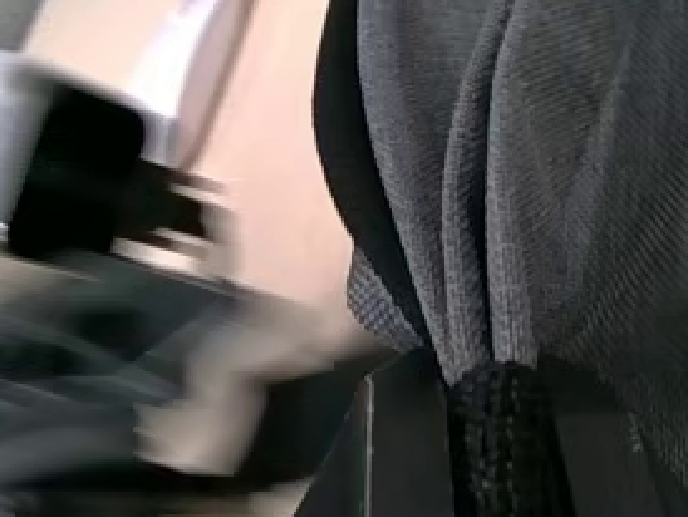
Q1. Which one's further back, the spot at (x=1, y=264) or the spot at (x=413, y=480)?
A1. The spot at (x=1, y=264).

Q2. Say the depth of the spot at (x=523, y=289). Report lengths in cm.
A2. 9.2 cm.

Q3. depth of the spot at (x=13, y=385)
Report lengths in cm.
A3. 18.2 cm.

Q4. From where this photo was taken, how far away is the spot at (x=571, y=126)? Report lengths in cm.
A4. 10.7 cm.

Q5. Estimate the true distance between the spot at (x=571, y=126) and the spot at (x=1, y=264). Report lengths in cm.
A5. 15.3 cm.

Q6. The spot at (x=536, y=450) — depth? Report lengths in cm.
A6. 7.6 cm.

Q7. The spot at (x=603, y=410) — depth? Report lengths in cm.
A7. 8.0 cm.

